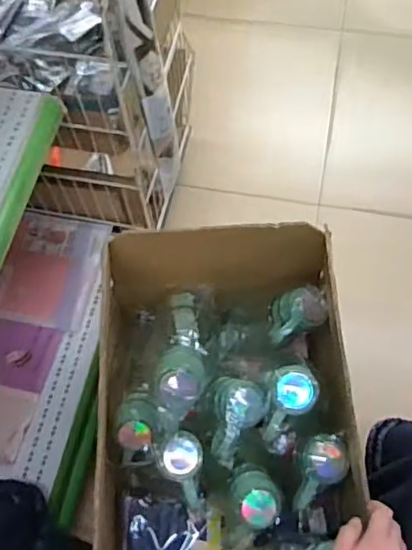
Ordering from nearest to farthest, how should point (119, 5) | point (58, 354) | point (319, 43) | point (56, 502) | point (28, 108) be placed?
point (119, 5) < point (28, 108) < point (56, 502) < point (58, 354) < point (319, 43)

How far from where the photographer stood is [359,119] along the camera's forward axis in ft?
4.73

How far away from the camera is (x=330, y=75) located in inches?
58.91

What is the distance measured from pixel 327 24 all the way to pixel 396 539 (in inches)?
55.20

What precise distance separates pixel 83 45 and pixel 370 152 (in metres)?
0.78

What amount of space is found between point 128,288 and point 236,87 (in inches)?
31.38

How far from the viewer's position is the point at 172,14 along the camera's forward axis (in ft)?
3.31

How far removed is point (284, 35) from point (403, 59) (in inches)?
13.16

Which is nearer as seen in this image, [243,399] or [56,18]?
[243,399]

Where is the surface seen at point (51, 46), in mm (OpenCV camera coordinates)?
(-275, -407, 983)

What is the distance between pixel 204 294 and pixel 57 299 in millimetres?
303

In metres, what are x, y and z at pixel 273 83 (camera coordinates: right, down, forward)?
(0.181, -0.516, 1.498)

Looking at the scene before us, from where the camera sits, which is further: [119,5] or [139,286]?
[139,286]

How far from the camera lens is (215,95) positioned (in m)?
1.47

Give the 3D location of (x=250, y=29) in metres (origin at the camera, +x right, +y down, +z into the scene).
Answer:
(0.125, -0.702, 1.589)

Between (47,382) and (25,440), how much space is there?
0.338 feet

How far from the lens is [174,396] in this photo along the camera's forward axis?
2.267ft

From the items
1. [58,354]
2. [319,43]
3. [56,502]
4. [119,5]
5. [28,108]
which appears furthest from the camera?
[319,43]

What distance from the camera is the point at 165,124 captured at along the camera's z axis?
0.88 m

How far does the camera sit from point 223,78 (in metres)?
1.50

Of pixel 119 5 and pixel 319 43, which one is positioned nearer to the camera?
pixel 119 5

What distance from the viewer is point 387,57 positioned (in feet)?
4.97

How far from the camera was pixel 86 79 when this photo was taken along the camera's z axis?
0.96 metres
